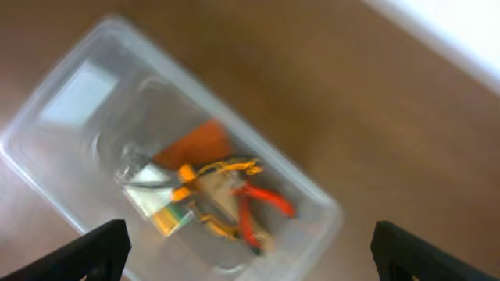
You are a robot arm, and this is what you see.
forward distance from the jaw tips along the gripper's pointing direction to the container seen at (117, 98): 292 mm
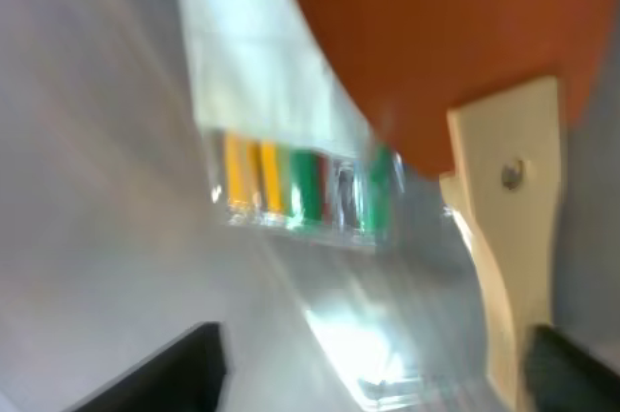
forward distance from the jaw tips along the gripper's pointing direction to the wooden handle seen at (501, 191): 48 mm
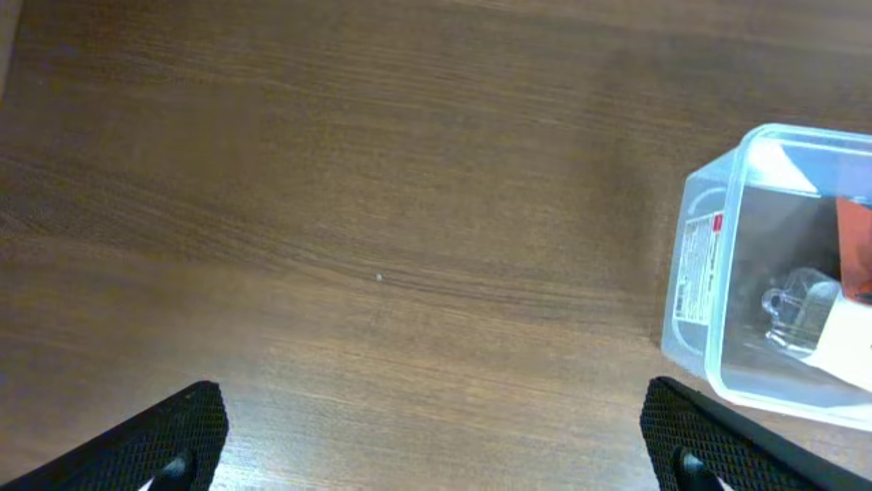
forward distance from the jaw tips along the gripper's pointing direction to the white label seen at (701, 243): 222 mm
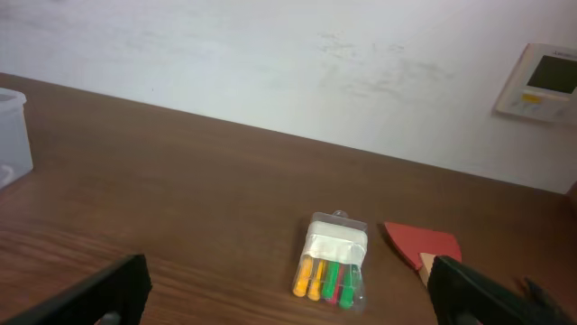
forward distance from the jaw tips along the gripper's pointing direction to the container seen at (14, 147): 243 mm
